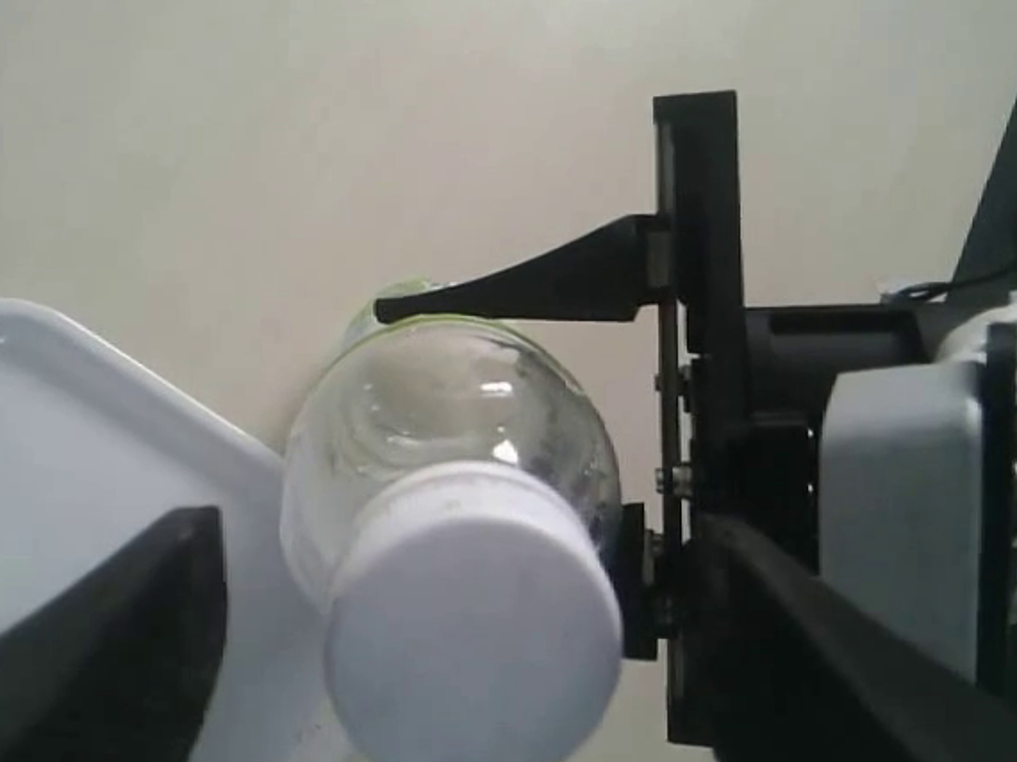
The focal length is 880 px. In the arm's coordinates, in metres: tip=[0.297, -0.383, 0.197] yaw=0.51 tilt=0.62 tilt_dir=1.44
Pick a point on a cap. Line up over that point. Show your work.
Cap: at (475, 629)
Spot straight below the gripper: (469, 576)
Error right in the image ≈ -0.006 m
Error up in the image ≈ -0.004 m
Image right, in the arm's axes = (cos(yaw), sin(yaw)) = (cos(0.51), sin(0.51)) = (0.873, 0.488)
Image up, in the arm's axes = (-sin(yaw), cos(yaw)) = (-0.488, 0.873)
Move = error right · image right + error up · image up = -0.006 · (0.873, 0.488) + (-0.004) · (-0.488, 0.873) = (-0.003, -0.006) m
Target = tip + move = (0.297, -0.383) + (-0.003, -0.006) = (0.294, -0.389) m
Distance to move = √((-0.003)² + (-0.006)²) = 0.007 m
Already lined up (within 0.02 m)? 0.007 < 0.02, so yes
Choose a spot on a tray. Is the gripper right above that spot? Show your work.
Tray: at (16, 438)
Spot straight below the gripper: (469, 576)
Error right in the image ≈ -0.068 m
Error up in the image ≈ 0.021 m
Image right, in the arm's axes = (cos(yaw), sin(yaw)) = (cos(0.51), sin(0.51)) = (0.873, 0.488)
Image up, in the arm's axes = (-sin(yaw), cos(yaw)) = (-0.488, 0.873)
Move = error right · image right + error up · image up = -0.068 · (0.873, 0.488) + 0.021 · (-0.488, 0.873) = (-0.070, -0.015) m
Target = tip + move = (0.297, -0.383) + (-0.070, -0.015) = (0.227, -0.398) m
Distance to move = √((-0.070)² + (-0.015)²) = 0.072 m
Lined up (within 0.02 m)? 0.072 ≥ 0.02, so no
